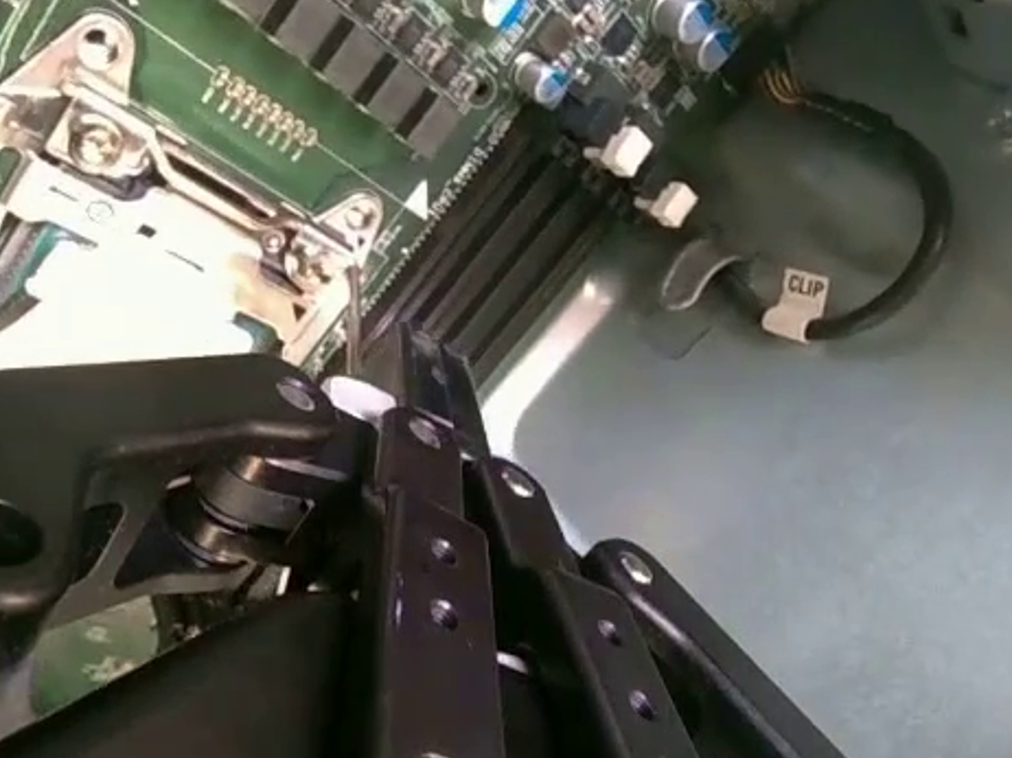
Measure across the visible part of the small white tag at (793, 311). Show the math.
True span ≈ 1.3 cm
Edges: (782, 335), (812, 274)
Span in pixels = √((812 − 782)² + (335 − 274)²) = 68 px
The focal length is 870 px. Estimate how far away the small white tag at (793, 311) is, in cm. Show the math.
Distance from the camera = focal length × true span / span in pixels = 870 × 1.3 / 68 = 16.6 cm
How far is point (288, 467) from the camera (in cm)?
10.4
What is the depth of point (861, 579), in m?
0.151
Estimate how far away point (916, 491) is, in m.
0.149
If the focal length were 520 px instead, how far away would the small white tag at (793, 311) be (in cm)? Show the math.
Distance from the camera = focal length × true span / span in pixels = 520 × 1.3 / 68 = 9.9 cm
